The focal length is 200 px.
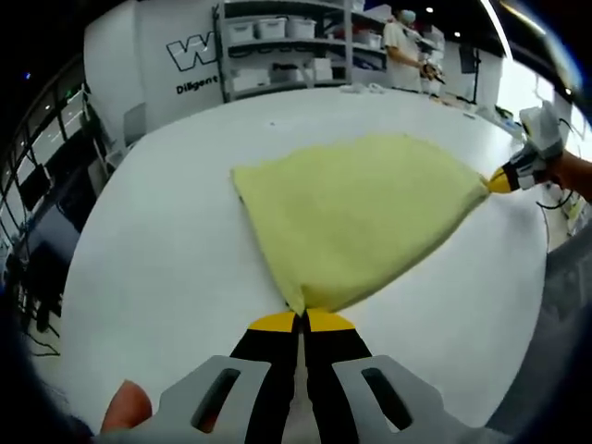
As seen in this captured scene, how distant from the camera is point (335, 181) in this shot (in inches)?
8.69

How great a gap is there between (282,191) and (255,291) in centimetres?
11.0

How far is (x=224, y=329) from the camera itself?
0.119m

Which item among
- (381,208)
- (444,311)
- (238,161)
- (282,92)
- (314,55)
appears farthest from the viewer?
(314,55)

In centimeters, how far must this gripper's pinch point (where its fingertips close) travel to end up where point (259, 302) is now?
3.1

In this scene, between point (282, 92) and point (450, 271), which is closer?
point (450, 271)

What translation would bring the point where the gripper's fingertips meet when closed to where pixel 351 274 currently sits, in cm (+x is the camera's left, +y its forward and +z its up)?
(-3.8, 0.9, 1.4)

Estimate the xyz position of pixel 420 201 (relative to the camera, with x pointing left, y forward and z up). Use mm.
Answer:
(-136, 194, 24)

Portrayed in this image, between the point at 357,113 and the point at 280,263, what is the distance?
1.687 feet

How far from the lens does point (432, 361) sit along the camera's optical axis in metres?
0.088

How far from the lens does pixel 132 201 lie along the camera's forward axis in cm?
25.0

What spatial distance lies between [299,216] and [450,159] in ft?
1.004

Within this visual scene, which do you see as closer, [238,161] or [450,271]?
[450,271]

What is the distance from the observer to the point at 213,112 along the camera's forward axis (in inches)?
26.75

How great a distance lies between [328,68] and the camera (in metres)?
1.874

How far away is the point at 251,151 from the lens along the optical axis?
318 mm

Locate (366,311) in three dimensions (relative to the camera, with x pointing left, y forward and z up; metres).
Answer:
(-0.047, 0.124, -0.063)

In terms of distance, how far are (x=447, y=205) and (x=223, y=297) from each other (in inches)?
9.97

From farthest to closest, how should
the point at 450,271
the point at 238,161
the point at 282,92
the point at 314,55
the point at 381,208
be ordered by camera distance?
the point at 314,55 → the point at 282,92 → the point at 238,161 → the point at 381,208 → the point at 450,271

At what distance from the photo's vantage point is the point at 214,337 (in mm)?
114

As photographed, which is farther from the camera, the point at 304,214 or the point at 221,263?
the point at 304,214

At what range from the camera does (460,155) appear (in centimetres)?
30.3

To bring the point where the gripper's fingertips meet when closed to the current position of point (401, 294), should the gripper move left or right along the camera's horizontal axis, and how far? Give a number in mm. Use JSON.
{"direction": "right", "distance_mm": 80}

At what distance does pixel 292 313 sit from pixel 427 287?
112 millimetres

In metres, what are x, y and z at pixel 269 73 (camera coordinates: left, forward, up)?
(0.413, 2.054, 1.976)

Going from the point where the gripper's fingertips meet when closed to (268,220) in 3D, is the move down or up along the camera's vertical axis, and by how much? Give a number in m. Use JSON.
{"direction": "up", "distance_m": 0.052}

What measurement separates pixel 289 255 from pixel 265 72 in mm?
2435
